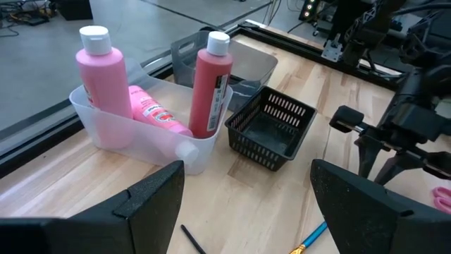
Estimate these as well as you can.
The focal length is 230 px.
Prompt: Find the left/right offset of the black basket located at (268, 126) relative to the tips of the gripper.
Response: Lining my fingers up with the black basket located at (268, 126) takes a sideways move of 0.066 metres right.

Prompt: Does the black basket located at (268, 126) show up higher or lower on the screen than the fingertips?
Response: The black basket located at (268, 126) is higher in the picture.

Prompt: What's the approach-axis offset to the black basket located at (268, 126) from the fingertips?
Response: The approach depth from the fingertips to the black basket located at (268, 126) is about 0.310 metres.

